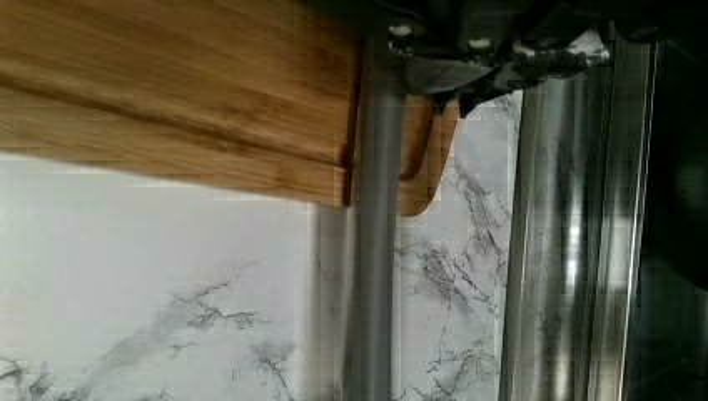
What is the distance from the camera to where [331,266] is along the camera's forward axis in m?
0.22

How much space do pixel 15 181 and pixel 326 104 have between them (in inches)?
3.86

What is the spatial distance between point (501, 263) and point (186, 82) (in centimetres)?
21.2

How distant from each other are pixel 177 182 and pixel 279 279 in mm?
55

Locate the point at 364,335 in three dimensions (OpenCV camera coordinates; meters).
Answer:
(0.001, 0.049, 0.181)

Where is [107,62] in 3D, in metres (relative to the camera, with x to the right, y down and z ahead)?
(-0.068, -0.036, 0.139)

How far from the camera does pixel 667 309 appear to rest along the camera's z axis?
1.260 ft

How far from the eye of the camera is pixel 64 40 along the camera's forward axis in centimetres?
13.1

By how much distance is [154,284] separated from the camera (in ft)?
0.55

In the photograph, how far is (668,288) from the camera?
37.9cm

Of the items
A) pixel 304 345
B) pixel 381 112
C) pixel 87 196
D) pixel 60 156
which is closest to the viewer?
pixel 60 156

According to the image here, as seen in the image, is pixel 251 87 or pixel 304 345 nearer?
pixel 251 87

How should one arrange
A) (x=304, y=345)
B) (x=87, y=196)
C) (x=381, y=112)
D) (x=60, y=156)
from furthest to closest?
(x=304, y=345)
(x=381, y=112)
(x=87, y=196)
(x=60, y=156)

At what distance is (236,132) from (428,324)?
0.15 metres

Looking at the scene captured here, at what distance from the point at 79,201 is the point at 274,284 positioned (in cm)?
7.5

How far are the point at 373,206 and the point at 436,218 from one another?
0.283 ft

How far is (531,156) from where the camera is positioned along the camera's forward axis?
1.010ft

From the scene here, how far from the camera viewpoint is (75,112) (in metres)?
0.14

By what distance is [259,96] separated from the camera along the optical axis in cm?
16.9

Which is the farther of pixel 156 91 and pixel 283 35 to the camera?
pixel 283 35

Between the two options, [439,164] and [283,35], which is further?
[439,164]

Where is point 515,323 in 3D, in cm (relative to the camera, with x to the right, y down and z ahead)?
(9.1, 7.6, 30.8)

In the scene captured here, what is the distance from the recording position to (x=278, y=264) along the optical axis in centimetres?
19.9
